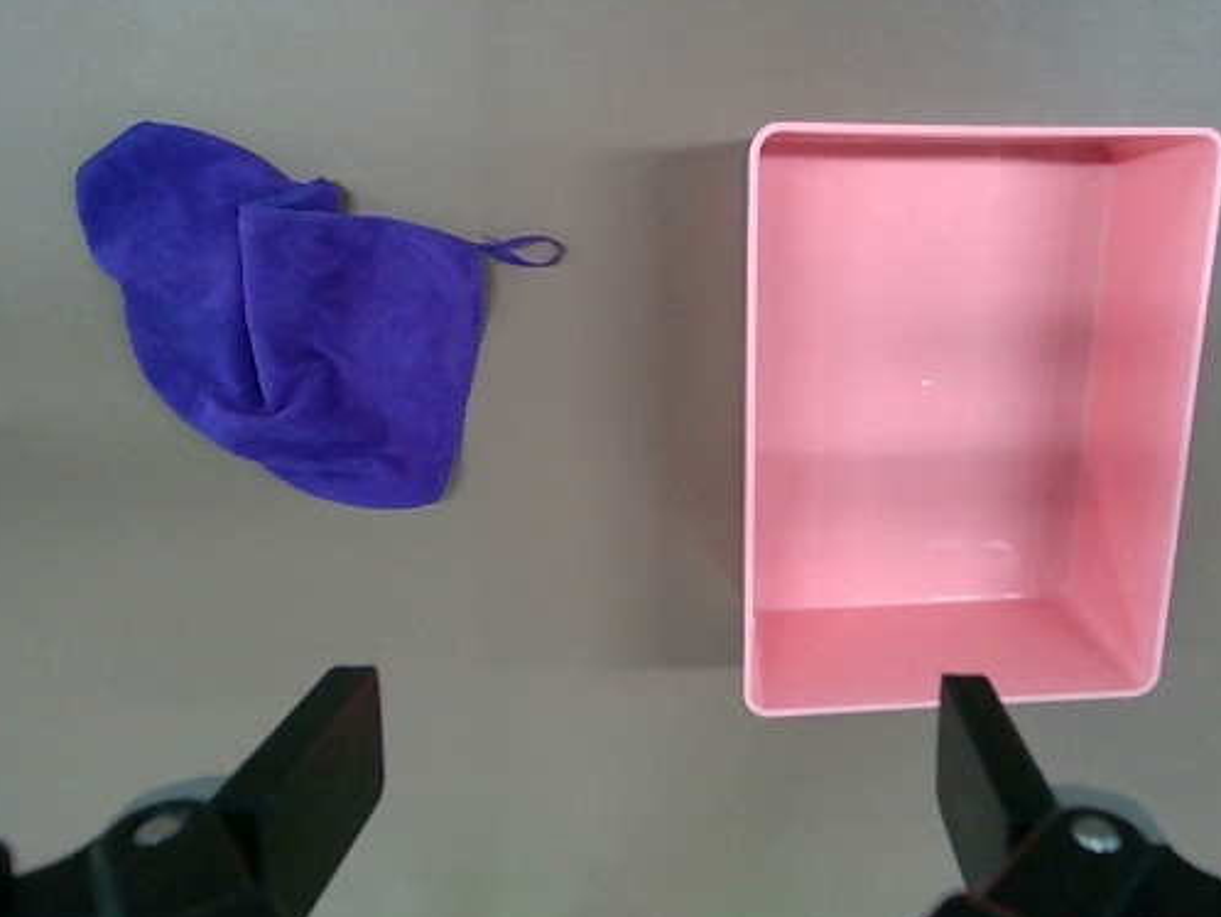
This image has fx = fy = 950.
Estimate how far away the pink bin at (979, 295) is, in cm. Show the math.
Real span ≈ 24.7 cm
Opposite edges: (745, 418), (1187, 424)
Apparent span = sqrt((1187 - 745)^2 + (424 - 418)^2) = 442 px
Depth = focal length * real span / apparent span = 950 * 24.7 / 442 = 53.1 cm
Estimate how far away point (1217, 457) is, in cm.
61.8
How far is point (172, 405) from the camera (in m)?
0.55
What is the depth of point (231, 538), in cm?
57.4
